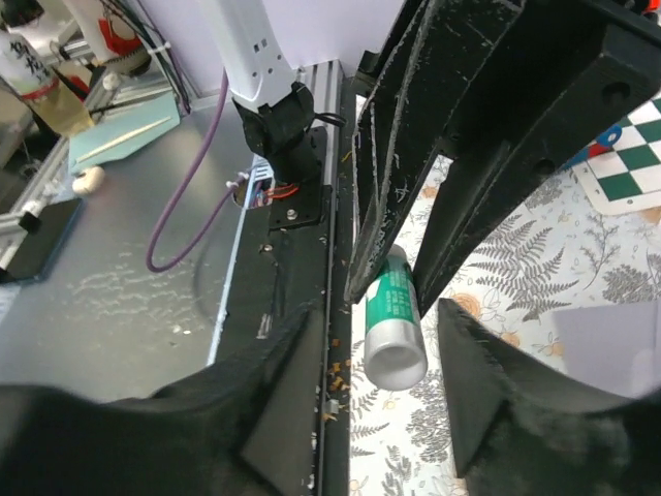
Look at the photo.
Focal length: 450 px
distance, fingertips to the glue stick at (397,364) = 2.1 centimeters
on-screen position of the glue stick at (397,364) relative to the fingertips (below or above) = below
